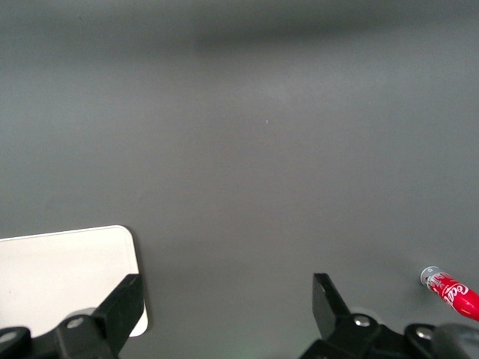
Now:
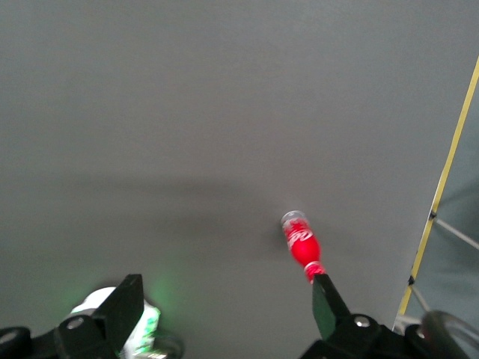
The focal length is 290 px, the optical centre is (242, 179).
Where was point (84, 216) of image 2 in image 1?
[239, 304]
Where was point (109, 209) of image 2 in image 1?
[260, 294]
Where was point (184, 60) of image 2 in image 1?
[317, 158]
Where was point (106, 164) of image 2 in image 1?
[257, 254]
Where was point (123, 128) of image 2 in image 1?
[270, 221]
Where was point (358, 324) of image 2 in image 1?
on the gripper
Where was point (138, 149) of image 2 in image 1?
[283, 237]
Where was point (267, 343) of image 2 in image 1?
out of view
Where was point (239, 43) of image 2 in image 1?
[360, 137]
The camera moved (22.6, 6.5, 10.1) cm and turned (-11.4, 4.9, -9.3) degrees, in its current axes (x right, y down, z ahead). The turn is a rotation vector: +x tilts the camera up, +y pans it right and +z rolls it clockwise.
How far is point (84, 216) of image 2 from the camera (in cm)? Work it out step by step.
Match in image 1: (239, 304)
Lens distortion: small
Corrected for the turn = (239, 304) rotated by (11.4, -4.9, 9.3) degrees = (200, 237)
Shift in x = 200 - 84 = 116 px
Pixels from centre = 200 - 242 = -42 px
Depth = (focal length * move right - pixels from centre * move ahead) / shift = (290 * 22.6 - (-42) * 10.1) / 116 = (6554 - (-424.2)) / 116 = 6978.2 / 116 = 60.2 cm
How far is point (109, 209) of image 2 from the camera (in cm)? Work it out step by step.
Match in image 1: (260, 294)
Lens distortion: small
Corrected for the turn = (260, 294) rotated by (11.4, -4.9, 9.3) degrees = (222, 231)
Shift in x = 222 - 109 = 113 px
Pixels from centre = 222 - 242 = -20 px
Depth = (focal length * move right - pixels from centre * move ahead) / shift = (290 * 22.6 - (-20) * 10.1) / 113 = (6554 - (-202)) / 113 = 6756 / 113 = 59.8 cm
